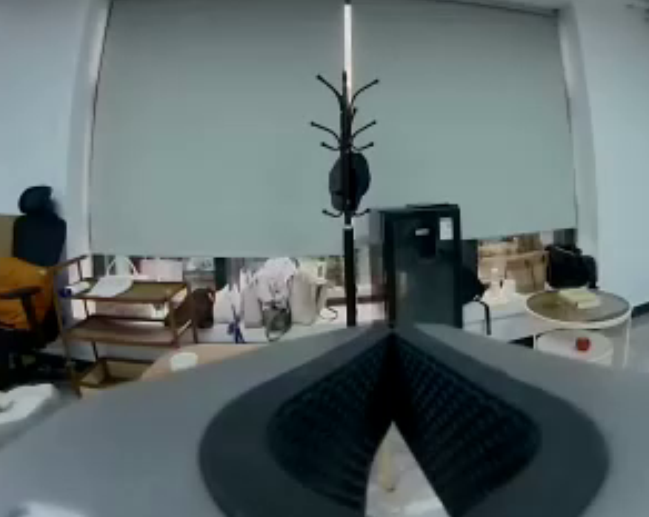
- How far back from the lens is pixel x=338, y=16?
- 6.2 ft
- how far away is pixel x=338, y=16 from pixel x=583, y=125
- 6.7 ft
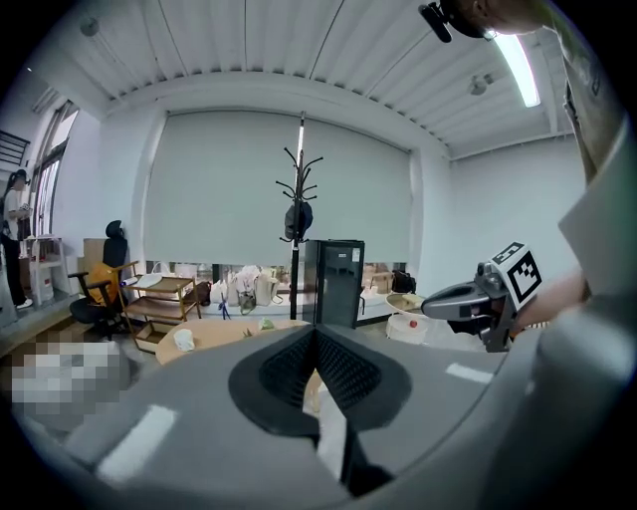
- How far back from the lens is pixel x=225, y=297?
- 4.3 ft
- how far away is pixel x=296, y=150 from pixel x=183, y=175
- 4.3 ft
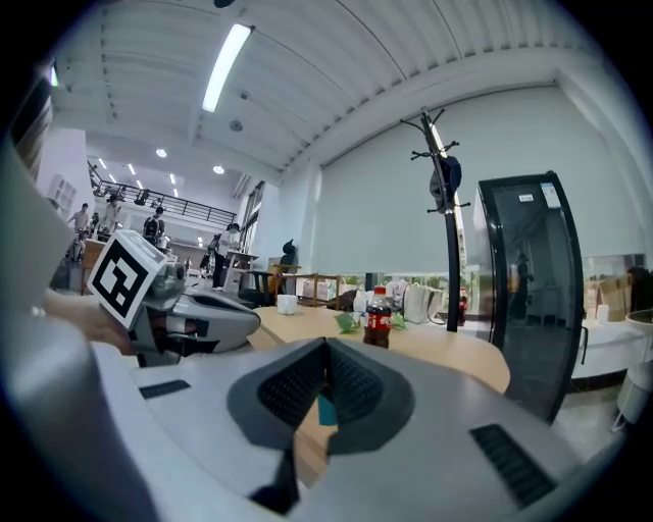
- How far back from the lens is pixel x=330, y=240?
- 6.6 ft
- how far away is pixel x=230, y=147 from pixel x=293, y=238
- 7.6 ft
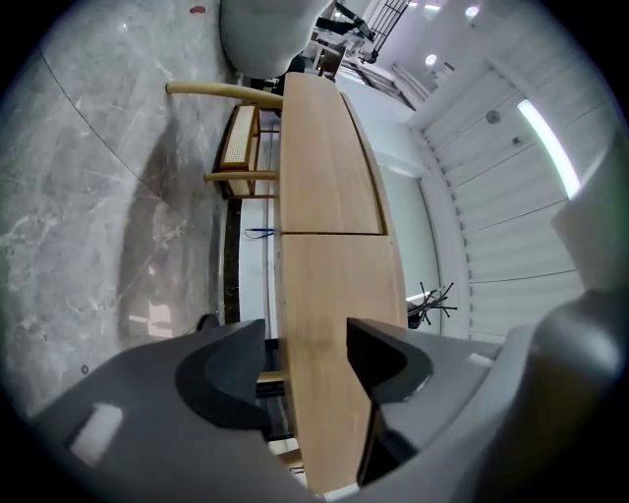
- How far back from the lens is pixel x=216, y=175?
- 1.8 ft
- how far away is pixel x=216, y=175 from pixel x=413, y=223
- 7.2 ft
